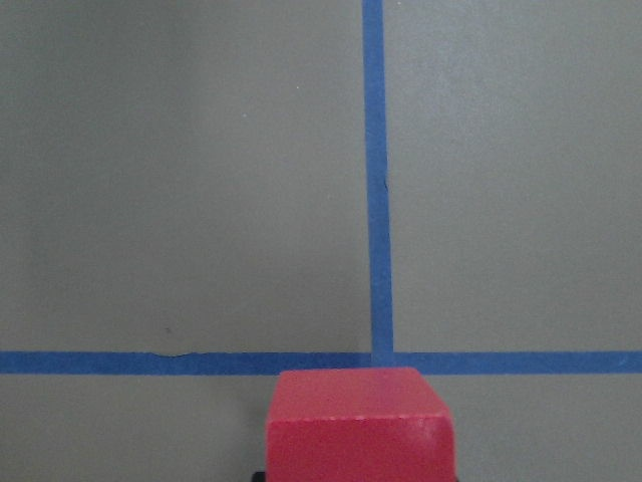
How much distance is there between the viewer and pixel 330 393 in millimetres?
145

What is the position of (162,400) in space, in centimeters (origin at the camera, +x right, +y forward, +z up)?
(-7.2, 21.0, -7.1)

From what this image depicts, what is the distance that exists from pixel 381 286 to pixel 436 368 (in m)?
0.044

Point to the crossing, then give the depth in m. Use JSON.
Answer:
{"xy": [378, 359], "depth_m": 0.212}

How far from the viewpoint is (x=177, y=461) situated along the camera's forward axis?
0.207 meters

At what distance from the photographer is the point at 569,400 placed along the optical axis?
8.33 inches

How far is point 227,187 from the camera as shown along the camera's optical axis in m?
0.219

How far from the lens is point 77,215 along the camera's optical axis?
21.8 centimetres

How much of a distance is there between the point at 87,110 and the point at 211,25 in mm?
72

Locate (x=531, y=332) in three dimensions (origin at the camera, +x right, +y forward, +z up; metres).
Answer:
(0.097, 0.214, -0.041)

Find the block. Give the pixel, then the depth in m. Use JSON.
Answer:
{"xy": [357, 422], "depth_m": 0.126}

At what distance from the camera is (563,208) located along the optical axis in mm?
220

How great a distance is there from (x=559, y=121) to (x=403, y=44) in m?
0.084

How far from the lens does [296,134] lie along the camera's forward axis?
22.2cm

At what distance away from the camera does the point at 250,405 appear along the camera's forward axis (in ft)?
0.689

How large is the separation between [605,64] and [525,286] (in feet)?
0.384
